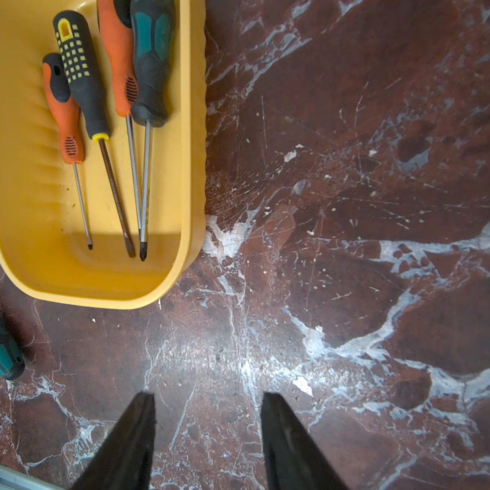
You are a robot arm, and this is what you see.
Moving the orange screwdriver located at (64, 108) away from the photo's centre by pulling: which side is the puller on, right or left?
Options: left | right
left
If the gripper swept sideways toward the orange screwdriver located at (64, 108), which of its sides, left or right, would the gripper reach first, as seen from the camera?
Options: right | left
right
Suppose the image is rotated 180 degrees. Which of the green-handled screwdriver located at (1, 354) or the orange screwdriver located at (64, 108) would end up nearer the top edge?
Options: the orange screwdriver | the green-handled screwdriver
the green-handled screwdriver
